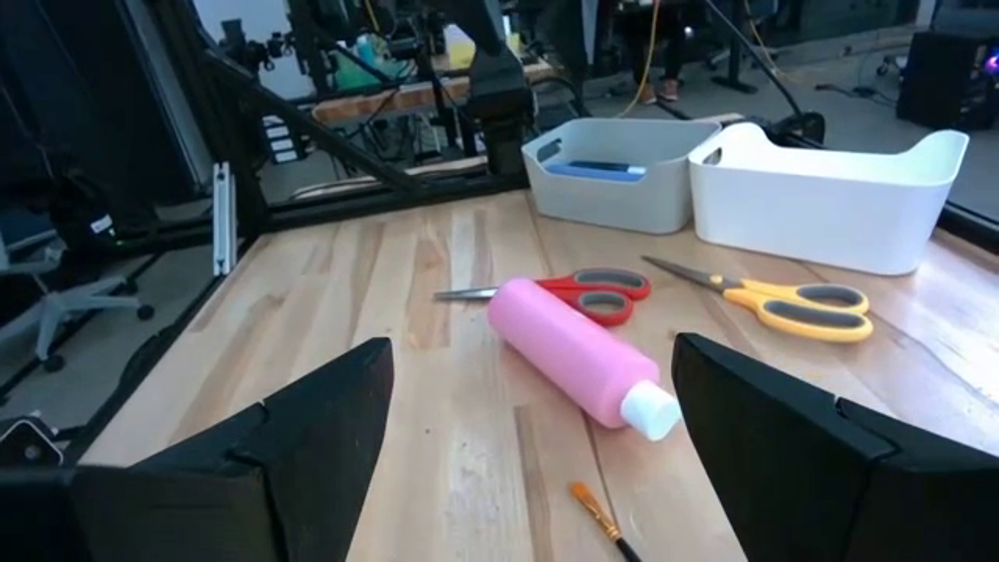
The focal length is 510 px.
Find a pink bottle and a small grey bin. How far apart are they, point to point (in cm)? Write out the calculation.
Pink bottle: at (590, 364), depth ≈ 30.7 cm
Small grey bin: at (643, 205), depth ≈ 51.3 cm
Offset in the image plane ≈ 15.7 cm
Depth offset = 51.3 − 30.7 = 20.6 cm
Straight-line distance = √(offset in the image plane² + depth offset²) = √(15.7² + 20.6²) = 25.9 cm
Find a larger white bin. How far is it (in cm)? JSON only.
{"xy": [831, 208], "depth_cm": 40.1}
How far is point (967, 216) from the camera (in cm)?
43.8
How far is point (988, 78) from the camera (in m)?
2.56
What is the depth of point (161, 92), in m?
3.35
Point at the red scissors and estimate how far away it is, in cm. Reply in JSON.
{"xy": [601, 291], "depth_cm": 43.5}
